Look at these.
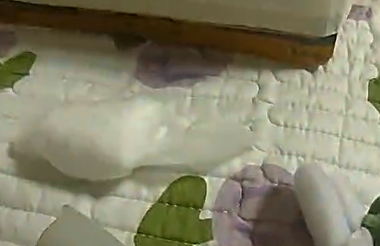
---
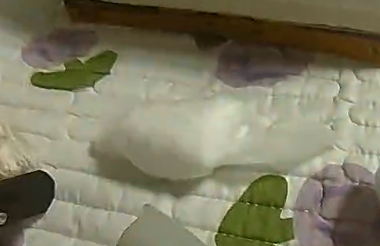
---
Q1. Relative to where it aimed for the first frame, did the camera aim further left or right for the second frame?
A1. Left.

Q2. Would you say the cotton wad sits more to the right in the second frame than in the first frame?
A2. Yes.

